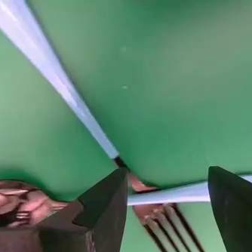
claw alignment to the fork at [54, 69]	Left: 53 millimeters and up: 47 millimeters.
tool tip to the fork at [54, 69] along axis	23 millimeters.
